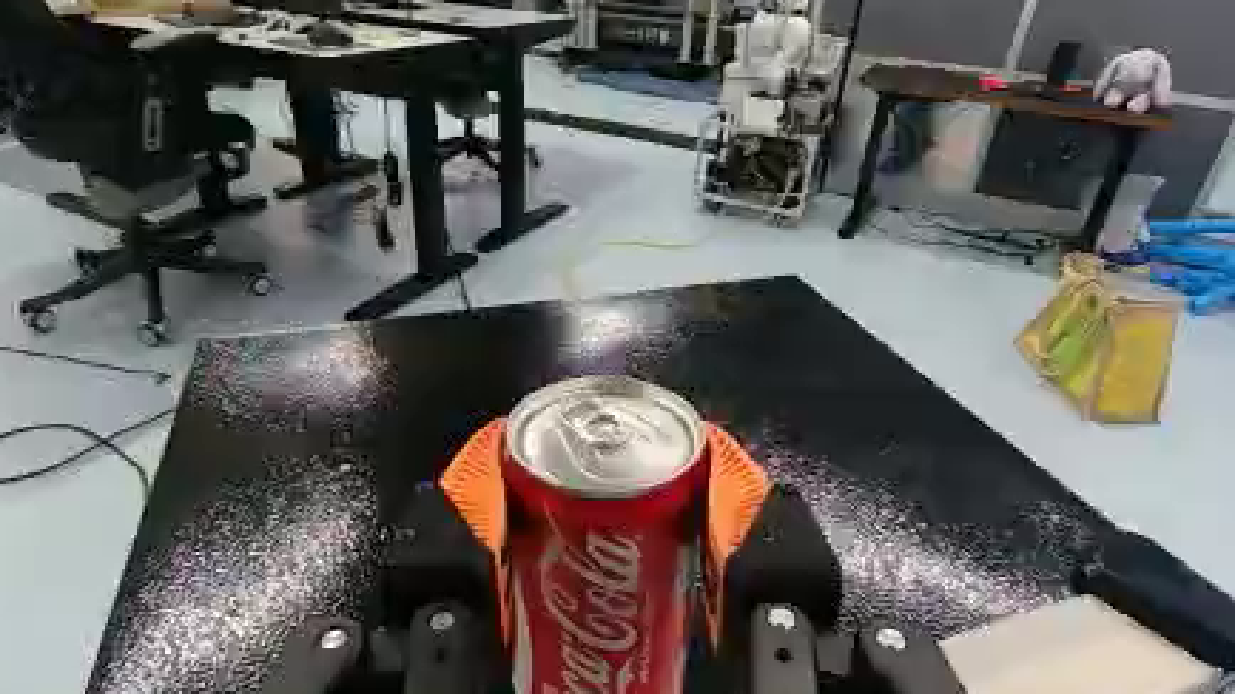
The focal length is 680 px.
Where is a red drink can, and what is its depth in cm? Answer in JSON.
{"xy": [601, 447], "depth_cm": 17.5}
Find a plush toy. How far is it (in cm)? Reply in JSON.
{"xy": [1133, 83], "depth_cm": 237.8}
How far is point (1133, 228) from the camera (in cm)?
273.8
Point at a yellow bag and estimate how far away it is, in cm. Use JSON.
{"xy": [1102, 339], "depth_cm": 186.3}
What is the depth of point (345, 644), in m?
0.124
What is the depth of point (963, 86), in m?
2.660
